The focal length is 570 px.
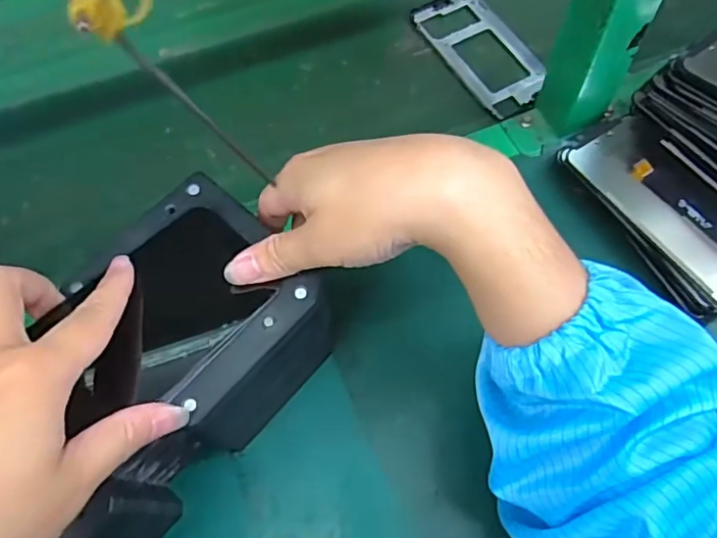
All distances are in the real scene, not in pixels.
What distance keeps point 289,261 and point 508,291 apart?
11.2cm

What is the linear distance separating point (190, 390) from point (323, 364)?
12.7cm

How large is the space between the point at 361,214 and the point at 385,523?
0.208 meters

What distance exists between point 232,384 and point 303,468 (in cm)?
10.9

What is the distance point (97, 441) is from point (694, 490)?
254 millimetres

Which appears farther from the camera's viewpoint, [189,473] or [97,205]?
[97,205]

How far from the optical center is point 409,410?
1.265 ft

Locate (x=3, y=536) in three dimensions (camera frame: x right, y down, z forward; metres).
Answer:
(-0.115, 0.087, 0.196)

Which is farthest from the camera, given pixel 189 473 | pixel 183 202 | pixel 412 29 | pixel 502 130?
pixel 412 29

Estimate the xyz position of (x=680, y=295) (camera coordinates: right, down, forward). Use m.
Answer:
(0.229, 0.018, 0.397)

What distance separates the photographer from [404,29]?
54.8 centimetres

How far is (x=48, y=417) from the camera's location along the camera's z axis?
22.1 centimetres

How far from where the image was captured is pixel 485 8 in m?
0.552

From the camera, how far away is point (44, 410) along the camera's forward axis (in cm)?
21.9

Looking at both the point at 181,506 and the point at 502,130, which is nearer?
the point at 181,506

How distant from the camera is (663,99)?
0.426 meters

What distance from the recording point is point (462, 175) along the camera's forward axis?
0.234 meters

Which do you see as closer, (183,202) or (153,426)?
(153,426)

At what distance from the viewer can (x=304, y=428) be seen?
38.5 centimetres

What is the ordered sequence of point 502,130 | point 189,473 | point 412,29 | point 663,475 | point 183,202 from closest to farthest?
point 663,475, point 183,202, point 189,473, point 502,130, point 412,29

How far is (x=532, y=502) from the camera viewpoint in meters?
0.283

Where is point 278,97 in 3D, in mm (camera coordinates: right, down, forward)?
(-73, -159, 521)

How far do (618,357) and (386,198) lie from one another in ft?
0.401
